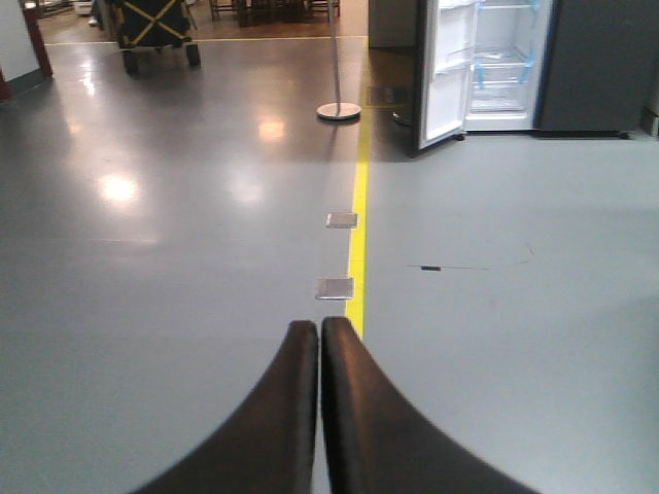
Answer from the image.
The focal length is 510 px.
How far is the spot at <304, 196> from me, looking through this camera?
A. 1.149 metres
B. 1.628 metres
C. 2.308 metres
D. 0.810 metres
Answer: C. 2.308 metres
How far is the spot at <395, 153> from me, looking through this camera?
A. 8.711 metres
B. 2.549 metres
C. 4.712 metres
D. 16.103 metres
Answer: B. 2.549 metres
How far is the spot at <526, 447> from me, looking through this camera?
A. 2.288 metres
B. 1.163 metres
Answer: B. 1.163 metres
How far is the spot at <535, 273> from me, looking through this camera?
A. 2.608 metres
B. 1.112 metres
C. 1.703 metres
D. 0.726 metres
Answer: C. 1.703 metres
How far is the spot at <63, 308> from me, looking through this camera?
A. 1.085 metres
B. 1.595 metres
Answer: B. 1.595 metres
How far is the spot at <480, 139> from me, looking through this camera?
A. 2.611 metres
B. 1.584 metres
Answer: A. 2.611 metres
